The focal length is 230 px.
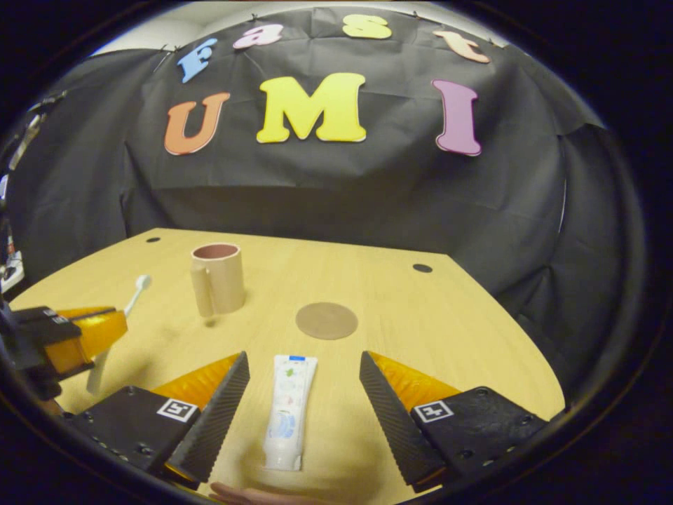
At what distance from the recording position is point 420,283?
461 mm

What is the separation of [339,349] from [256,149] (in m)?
0.700

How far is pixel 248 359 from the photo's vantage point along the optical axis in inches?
8.78

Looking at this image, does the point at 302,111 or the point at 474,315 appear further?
the point at 302,111

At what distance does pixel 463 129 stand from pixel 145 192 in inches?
49.71

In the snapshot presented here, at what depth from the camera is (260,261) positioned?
51.3 cm

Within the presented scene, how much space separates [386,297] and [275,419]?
299 mm

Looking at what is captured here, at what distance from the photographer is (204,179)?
0.675 m

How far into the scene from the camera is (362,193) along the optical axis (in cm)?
64.0

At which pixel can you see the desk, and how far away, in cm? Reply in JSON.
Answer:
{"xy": [453, 336], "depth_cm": 28.8}

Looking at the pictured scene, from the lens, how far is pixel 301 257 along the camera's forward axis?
55.4 cm

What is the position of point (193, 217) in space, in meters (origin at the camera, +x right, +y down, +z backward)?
(-0.525, -0.155, -0.708)

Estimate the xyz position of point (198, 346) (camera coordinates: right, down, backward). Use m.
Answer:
(-0.173, 0.137, -0.224)

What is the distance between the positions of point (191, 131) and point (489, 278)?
126.6 centimetres

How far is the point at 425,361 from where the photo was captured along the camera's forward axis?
0.239 metres

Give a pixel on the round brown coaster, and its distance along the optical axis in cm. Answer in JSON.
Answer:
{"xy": [327, 320], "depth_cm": 31.9}

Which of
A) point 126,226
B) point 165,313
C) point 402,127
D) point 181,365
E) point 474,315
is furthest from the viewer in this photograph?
point 126,226

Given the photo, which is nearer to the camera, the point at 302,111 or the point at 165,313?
the point at 165,313

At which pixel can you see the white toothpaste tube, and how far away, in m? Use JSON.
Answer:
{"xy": [288, 409], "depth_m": 0.154}

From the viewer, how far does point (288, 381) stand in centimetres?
18.9
